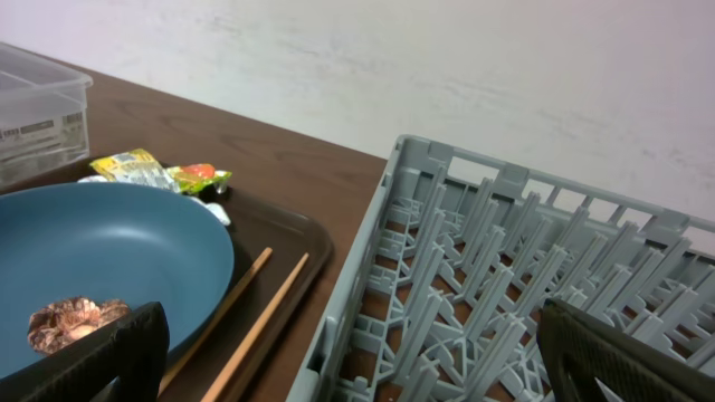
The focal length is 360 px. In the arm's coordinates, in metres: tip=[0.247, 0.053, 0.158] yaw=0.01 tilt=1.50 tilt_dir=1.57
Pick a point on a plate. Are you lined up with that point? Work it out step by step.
Plate: at (101, 257)
Where the gripper would land if it went straight down: below the picture
Offset right in the picture ≈ -0.190 m
Offset up in the picture ≈ 0.174 m
Picture right, in the arm's axes = (cos(yaw), sin(yaw)) = (cos(0.01), sin(0.01)) = (1.000, 0.010)
Picture up, in the arm's axes = (-sin(yaw), cos(yaw)) = (-0.010, 1.000)
Move = offset right · picture right + offset up · picture up = -0.190 · (1.000, 0.010) + 0.174 · (-0.010, 1.000) = (-0.192, 0.172) m
Goal = tip + move = (0.247, 0.053) + (-0.192, 0.172) = (0.055, 0.225) m
Length of the move = √((-0.192)² + 0.172²) = 0.258 m
Lined up (within 0.02 m)? 0.258 ≥ 0.02, so no
